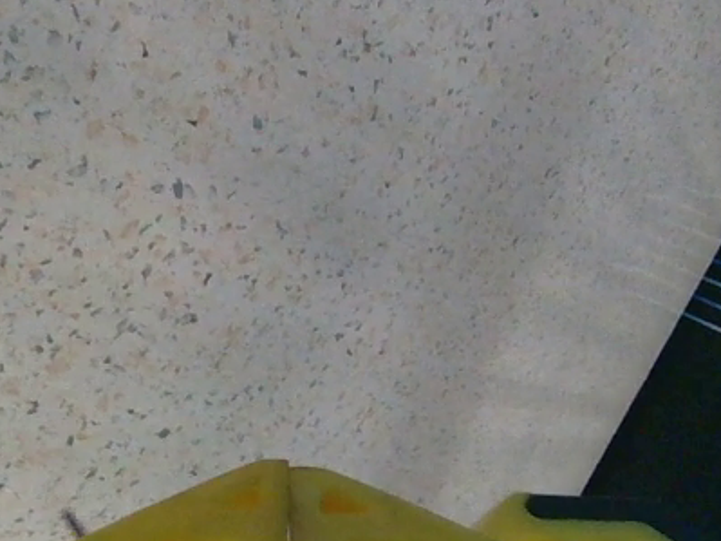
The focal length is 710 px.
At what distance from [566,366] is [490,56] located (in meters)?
0.266

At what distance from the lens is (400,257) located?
0.822 feet

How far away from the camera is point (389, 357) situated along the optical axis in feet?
0.907

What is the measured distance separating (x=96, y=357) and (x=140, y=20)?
3.13 inches

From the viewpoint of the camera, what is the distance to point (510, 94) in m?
0.259

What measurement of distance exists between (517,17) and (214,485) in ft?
0.676

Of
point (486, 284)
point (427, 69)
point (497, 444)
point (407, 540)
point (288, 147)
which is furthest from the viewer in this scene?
point (497, 444)

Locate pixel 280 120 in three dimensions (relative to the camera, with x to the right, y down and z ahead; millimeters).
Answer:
(-20, -38, 178)

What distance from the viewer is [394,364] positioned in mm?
282

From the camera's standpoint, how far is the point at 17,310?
14.2 cm

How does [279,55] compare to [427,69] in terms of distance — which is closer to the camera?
[279,55]

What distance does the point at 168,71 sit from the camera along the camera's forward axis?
0.146 metres

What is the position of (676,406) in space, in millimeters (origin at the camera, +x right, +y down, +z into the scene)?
(282, 121, 671)

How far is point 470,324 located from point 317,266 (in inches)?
4.88

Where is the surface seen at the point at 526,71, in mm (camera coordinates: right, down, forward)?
(60, -72, 261)

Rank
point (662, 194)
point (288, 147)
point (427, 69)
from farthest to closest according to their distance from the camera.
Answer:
1. point (662, 194)
2. point (427, 69)
3. point (288, 147)

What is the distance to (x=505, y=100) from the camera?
25.8cm

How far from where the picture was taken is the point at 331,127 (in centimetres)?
19.3

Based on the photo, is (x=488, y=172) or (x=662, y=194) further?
(x=662, y=194)

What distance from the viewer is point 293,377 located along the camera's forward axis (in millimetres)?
233

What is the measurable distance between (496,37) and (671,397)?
20.94 inches

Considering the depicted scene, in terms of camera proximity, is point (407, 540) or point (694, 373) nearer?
point (407, 540)
